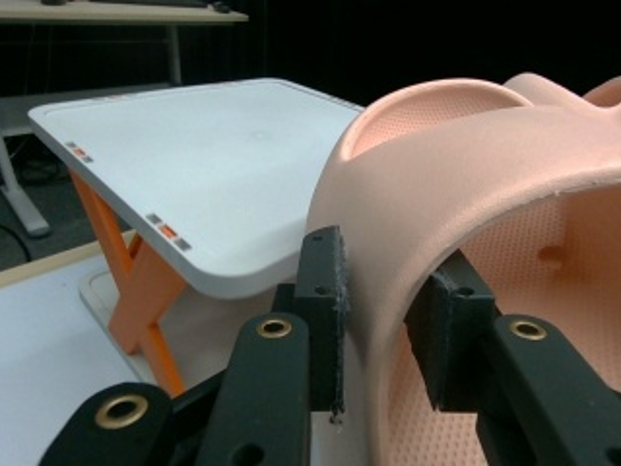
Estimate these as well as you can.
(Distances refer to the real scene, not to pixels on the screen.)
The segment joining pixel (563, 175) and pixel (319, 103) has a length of 13.5 inches.
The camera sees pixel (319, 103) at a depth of 15.6 inches.
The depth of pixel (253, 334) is 2.7 inches.
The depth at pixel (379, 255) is 3.4 inches.
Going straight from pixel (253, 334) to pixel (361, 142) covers 4.3 inches.
